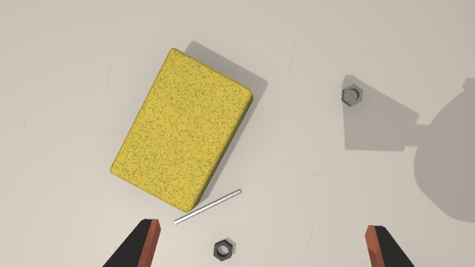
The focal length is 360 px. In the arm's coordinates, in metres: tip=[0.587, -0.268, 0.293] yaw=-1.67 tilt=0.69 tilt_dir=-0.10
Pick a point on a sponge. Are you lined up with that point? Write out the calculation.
Sponge: at (182, 131)
Where the gripper would land if it went straight down: (264, 176)
Offset right in the picture ~ -0.067 m
Offset up in the picture ~ 0.038 m
Picture right, in the arm's axes = (cos(yaw), sin(yaw)) = (cos(-1.67), sin(-1.67)) = (-0.099, -0.995)
Picture up, in the arm's axes = (-sin(yaw), cos(yaw)) = (0.995, -0.099)
Move = offset right * picture right + offset up * picture up = -0.067 * (-0.099, -0.995) + 0.038 * (0.995, -0.099) = (0.044, 0.063) m
Goal = tip + move = (0.587, -0.268) + (0.044, 0.063) = (0.631, -0.205) m
Length of the move = sqrt(0.044**2 + 0.063**2) = 0.077 m
Lined up (within 0.02 m)? 0.077 >= 0.02, so no
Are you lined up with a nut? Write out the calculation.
Nut: at (220, 255)
Where the gripper would land if it went straight down: (264, 176)
Offset right in the picture ~ -0.038 m
Offset up in the picture ~ -0.072 m
Picture right, in the arm's axes = (cos(yaw), sin(yaw)) = (cos(-1.67), sin(-1.67)) = (-0.099, -0.995)
Picture up, in the arm's axes = (-sin(yaw), cos(yaw)) = (0.995, -0.099)
Move = offset right * picture right + offset up * picture up = -0.038 * (-0.099, -0.995) + (-0.072) * (0.995, -0.099) = (-0.068, 0.045) m
Goal = tip + move = (0.587, -0.268) + (-0.068, 0.045) = (0.519, -0.223) m
Length of the move = sqrt((-0.068)**2 + 0.045**2) = 0.082 m
Lined up (within 0.02 m)? 0.082 >= 0.02, so no
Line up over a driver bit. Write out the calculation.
Driver bit: at (207, 206)
Where the gripper would land if it went straight down: (264, 176)
Offset right in the picture ~ -0.050 m
Offset up in the picture ~ -0.028 m
Picture right, in the arm's axes = (cos(yaw), sin(yaw)) = (cos(-1.67), sin(-1.67)) = (-0.099, -0.995)
Picture up, in the arm's axes = (-sin(yaw), cos(yaw)) = (0.995, -0.099)
Move = offset right * picture right + offset up * picture up = -0.050 * (-0.099, -0.995) + (-0.028) * (0.995, -0.099) = (-0.023, 0.053) m
Goal = tip + move = (0.587, -0.268) + (-0.023, 0.053) = (0.564, -0.215) m
Length of the move = sqrt((-0.023)**2 + 0.053**2) = 0.058 m
Lined up before the move (within 0.02 m)? 0.058 >= 0.02, so no
